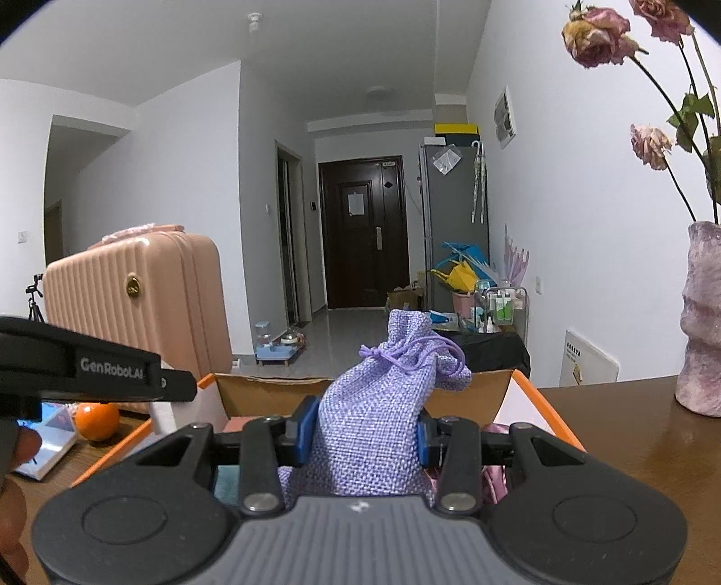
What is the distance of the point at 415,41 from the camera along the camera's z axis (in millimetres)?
2023

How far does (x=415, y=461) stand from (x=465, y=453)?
0.031m

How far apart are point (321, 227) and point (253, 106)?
219.2 centimetres

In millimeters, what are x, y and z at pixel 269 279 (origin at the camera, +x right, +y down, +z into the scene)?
(-857, -427, 3035)

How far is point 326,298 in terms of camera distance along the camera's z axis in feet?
15.647

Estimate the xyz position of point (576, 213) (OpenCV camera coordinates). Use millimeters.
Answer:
(809, -418, 1025)

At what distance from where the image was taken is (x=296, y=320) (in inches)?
144.92

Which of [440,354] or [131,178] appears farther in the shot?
[131,178]

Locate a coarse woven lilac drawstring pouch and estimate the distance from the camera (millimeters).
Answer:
[373, 404], 119 millimeters

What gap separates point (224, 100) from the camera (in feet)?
7.156

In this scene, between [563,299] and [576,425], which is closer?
[576,425]

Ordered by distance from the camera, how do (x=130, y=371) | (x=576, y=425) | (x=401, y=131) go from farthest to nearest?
1. (x=401, y=131)
2. (x=576, y=425)
3. (x=130, y=371)

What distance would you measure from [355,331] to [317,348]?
0.623m

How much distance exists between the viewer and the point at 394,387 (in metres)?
0.130

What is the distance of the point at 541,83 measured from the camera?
1030 mm

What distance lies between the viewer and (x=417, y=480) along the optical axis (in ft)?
0.331

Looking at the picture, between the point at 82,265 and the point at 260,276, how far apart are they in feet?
8.544

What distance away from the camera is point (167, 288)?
0.327 meters
